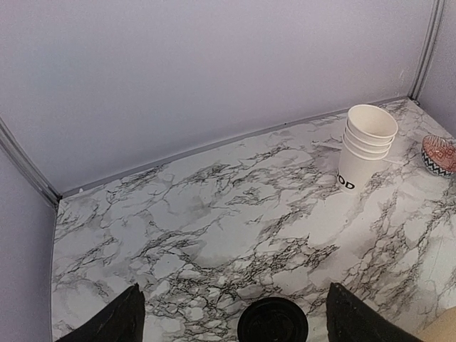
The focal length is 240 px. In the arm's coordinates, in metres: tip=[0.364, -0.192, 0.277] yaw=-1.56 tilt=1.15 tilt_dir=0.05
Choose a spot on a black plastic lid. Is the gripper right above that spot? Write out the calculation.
Black plastic lid: pixel (273, 320)
Going straight down, the gripper lands at: (249, 333)
Error right in the image: about 0.032 m
Error up in the image: about 0.017 m
Image right, in the arm's axes = (cos(yaw), sin(yaw)) = (cos(-1.56), sin(-1.56)) = (0.011, -1.000)
Image up, in the arm's axes = (-sin(yaw), cos(yaw)) = (1.000, 0.011)
Move = error right * image right + error up * image up = 0.032 * (0.011, -1.000) + 0.017 * (1.000, 0.011) = (0.017, -0.032) m
Target = tip + move = (0.364, -0.192) + (0.017, -0.032) = (0.381, -0.224) m
Distance to move = sqrt(0.017^2 + (-0.032)^2) = 0.036 m
Lined up (within 0.02 m)? 0.036 >= 0.02, so no
